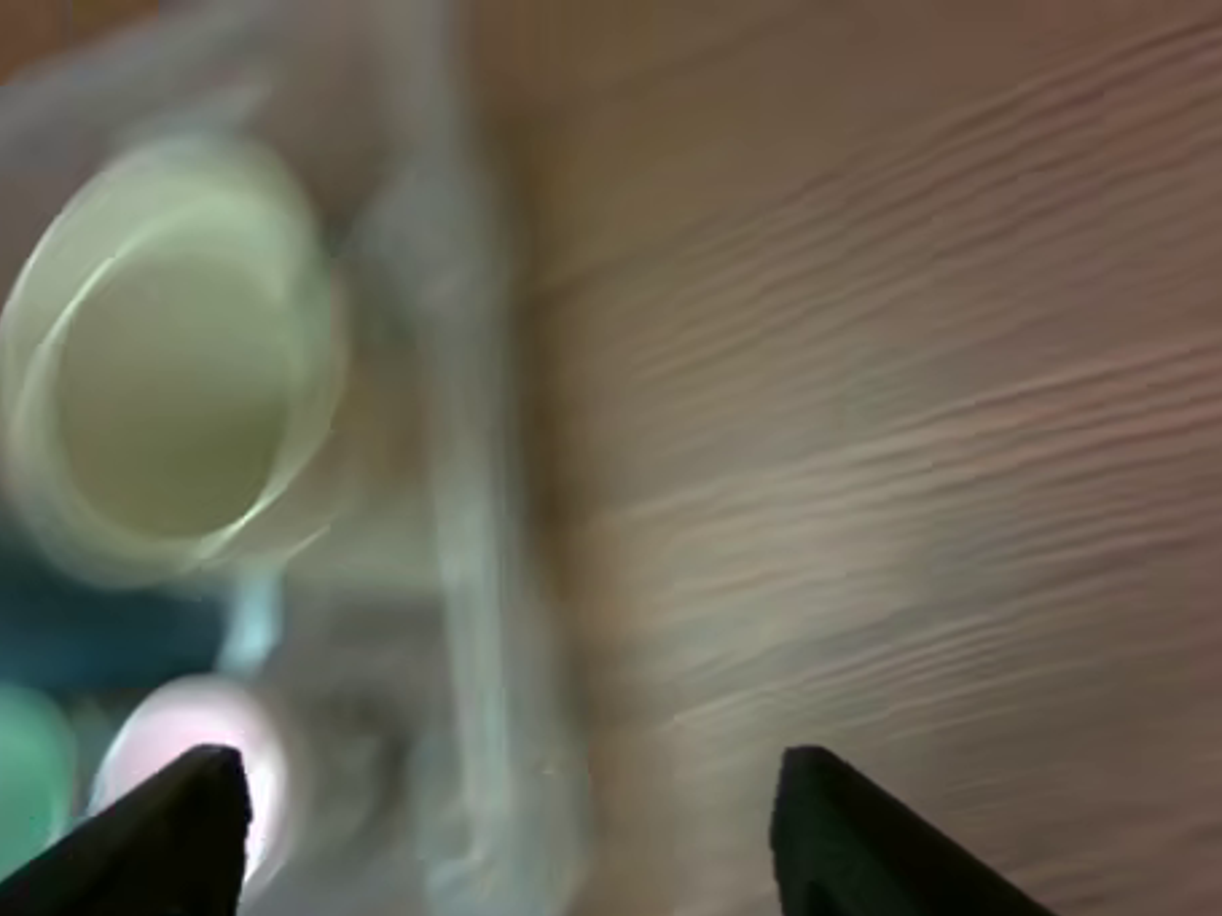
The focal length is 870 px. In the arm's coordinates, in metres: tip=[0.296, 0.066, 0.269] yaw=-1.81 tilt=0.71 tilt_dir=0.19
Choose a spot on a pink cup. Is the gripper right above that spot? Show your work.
Pink cup: at (192, 710)
Where the gripper would land: (729, 704)
Error right in the picture ≈ -0.180 m
Error up in the picture ≈ -0.003 m
Picture right, in the arm's axes = (cos(yaw), sin(yaw)) = (cos(-1.81), sin(-1.81)) = (-0.237, -0.972)
Picture up, in the arm's axes = (-sin(yaw), cos(yaw)) = (0.972, -0.237)
Move = error right × picture right + error up × picture up = -0.180 × (-0.237, -0.972) + (-0.003) × (0.972, -0.237) = (0.040, 0.176) m
New position = tip + move = (0.296, 0.066) + (0.040, 0.176) = (0.336, 0.242) m
Length of the move = √(0.040² + 0.176²) = 0.180 m
Lined up (within 0.02 m)? 0.180 ≥ 0.02, so no
